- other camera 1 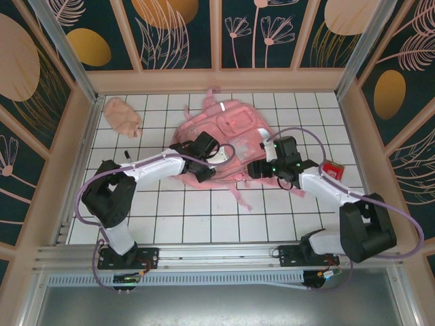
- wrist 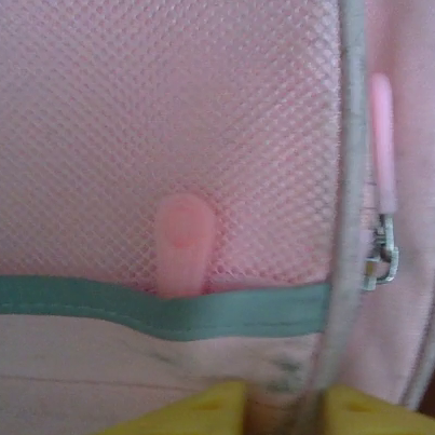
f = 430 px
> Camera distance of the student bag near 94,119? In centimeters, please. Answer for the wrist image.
8.5 cm
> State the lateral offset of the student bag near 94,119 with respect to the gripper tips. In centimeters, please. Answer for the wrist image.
3.8 cm to the left
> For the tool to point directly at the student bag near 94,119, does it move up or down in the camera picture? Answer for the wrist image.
up
